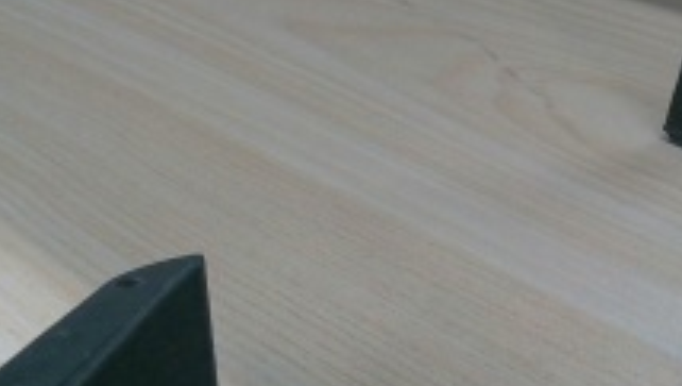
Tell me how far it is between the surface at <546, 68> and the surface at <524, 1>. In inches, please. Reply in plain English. Roughly 2.1 inches.
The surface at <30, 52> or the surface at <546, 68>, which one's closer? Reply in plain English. Closer: the surface at <546, 68>
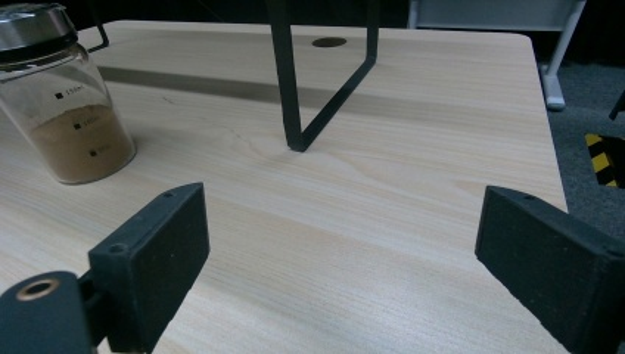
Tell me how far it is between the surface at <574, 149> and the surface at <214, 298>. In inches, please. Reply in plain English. Roughly 58.3 inches.
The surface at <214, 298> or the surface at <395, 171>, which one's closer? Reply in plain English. Closer: the surface at <214, 298>
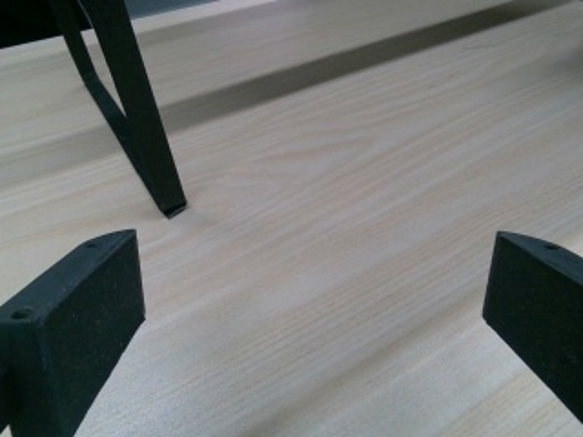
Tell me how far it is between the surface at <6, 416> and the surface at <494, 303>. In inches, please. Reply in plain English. Roughly 4.1 inches.
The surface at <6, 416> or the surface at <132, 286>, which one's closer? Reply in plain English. Closer: the surface at <6, 416>
